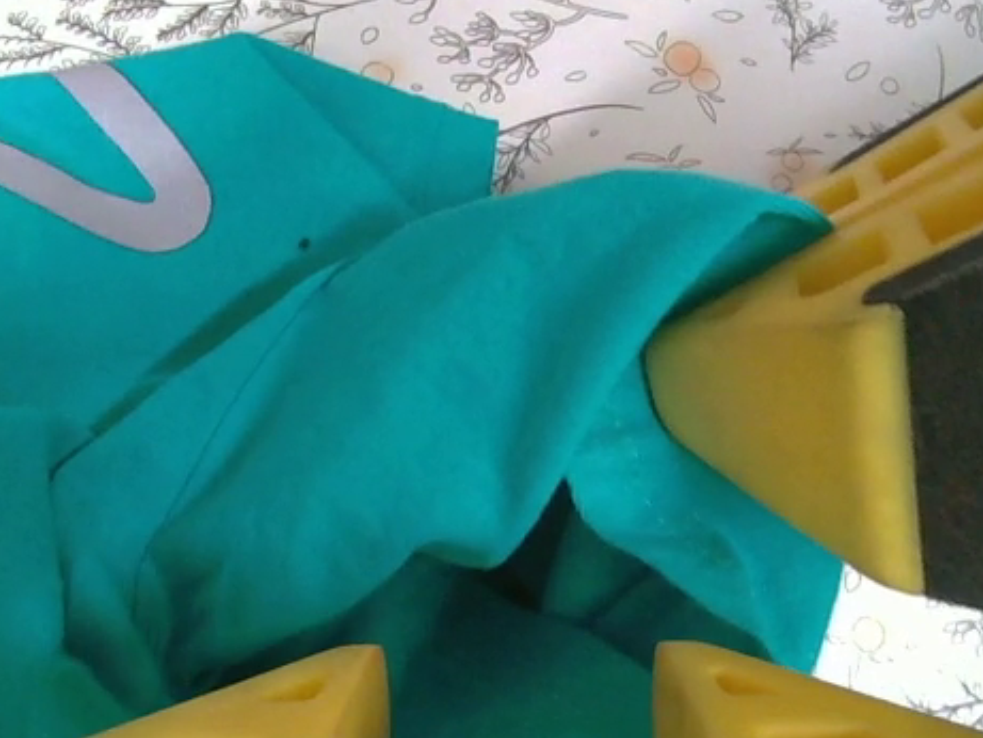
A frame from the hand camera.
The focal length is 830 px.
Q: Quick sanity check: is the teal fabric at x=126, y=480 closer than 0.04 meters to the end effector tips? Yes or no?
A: No
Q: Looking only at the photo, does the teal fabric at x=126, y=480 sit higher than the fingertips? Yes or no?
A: Yes
